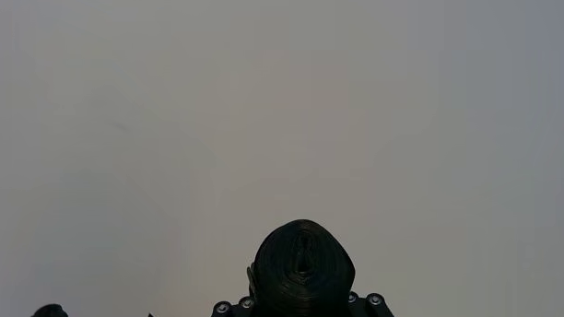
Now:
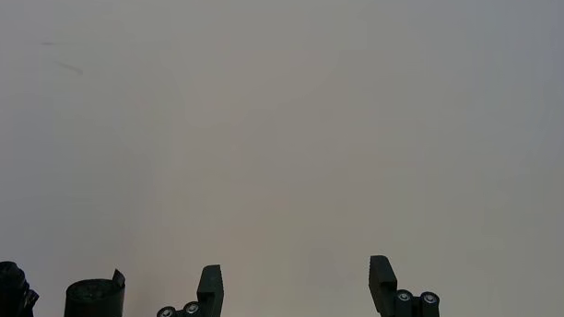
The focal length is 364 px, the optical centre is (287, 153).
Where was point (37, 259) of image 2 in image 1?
[71, 298]
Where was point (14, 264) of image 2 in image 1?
[60, 306]
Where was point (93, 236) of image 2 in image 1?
[125, 278]
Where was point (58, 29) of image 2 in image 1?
[106, 89]
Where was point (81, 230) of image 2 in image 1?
[114, 272]
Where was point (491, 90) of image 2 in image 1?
[501, 155]
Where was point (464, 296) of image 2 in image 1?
out of view
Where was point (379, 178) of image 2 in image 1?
[397, 232]
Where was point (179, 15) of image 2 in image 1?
[215, 80]
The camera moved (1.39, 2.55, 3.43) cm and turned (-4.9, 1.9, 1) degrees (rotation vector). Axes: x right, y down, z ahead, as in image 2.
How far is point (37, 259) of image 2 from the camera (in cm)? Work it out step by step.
Same point in image 1: (71, 298)
Lens distortion: small
Corrected for the turn = (71, 298) rotated by (4.9, -1.9, -1) degrees = (64, 269)
Parallax in x = 64 - 37 = 27 px
Pixels from centre = 64 - 287 = -223 px
Depth = (focal length * move right - pixels from centre * move ahead) / parallax = (364 * 1.39 - (-223) * 3.43) / 27 = (505.96 - (-764.89)) / 27 = 1270.85 / 27 = 47.1 cm
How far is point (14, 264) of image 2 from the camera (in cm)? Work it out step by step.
Same point in image 1: (60, 306)
Lens distortion: small
Corrected for the turn = (60, 306) rotated by (4.9, -1.9, -1) degrees = (53, 277)
Parallax in x = 53 - 14 = 39 px
Pixels from centre = 53 - 287 = -234 px
Depth = (focal length * move right - pixels from centre * move ahead) / parallax = (364 * 1.39 - (-234) * 3.43) / 39 = (505.96 - (-802.62)) / 39 = 1308.58 / 39 = 33.6 cm
